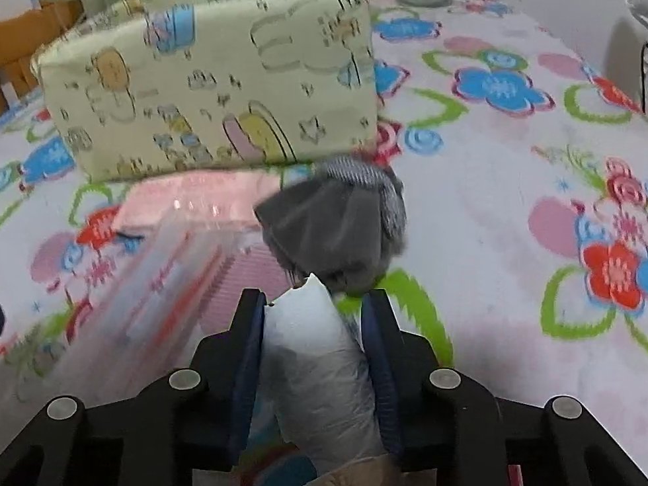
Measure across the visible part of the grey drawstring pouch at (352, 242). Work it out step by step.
Real size ≈ 5.1 cm
Edge pixels: (308, 175), (378, 281)
Size in pixels = √((378 − 308)² + (281 − 175)²) = 127 px
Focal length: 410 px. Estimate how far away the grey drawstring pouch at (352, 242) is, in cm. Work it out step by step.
Depth = focal length × real size / size in pixels = 410 × 5.1 / 127 = 16.5 cm
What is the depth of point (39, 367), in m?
0.14
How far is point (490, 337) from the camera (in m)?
0.14
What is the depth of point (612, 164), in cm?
19.8
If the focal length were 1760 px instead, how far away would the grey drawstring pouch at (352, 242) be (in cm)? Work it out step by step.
Depth = focal length × real size / size in pixels = 1760 × 5.1 / 127 = 70.7 cm
